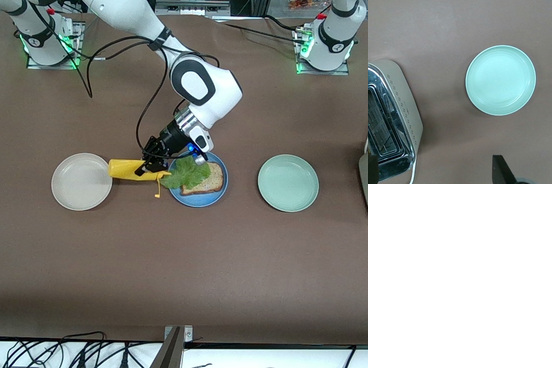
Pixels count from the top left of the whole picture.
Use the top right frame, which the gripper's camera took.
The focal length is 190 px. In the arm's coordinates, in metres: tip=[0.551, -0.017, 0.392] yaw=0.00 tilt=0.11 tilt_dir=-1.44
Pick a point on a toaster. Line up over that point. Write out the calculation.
Toaster: at (369, 116)
Where the gripper would land: (442, 79)
Gap right in the picture: about -0.149 m
Gap up in the picture: about -0.042 m
Picture right, in the arm's axes = (cos(yaw), sin(yaw)) = (cos(0.00), sin(0.00)) = (1.000, 0.000)
Picture up, in the arm's axes = (-sin(yaw), cos(yaw)) = (0.000, 1.000)
Move = gap right * picture right + gap up * picture up = -0.149 * (1.000, 0.000) + (-0.042) * (0.000, 1.000) = (-0.149, -0.042) m
Target = tip + move = (0.551, -0.017) + (-0.149, -0.042) = (0.402, -0.059) m
Length of the move = sqrt((-0.149)^2 + (-0.042)^2) = 0.155 m
Lined up before the move (within 0.02 m)? 0.155 >= 0.02, so no
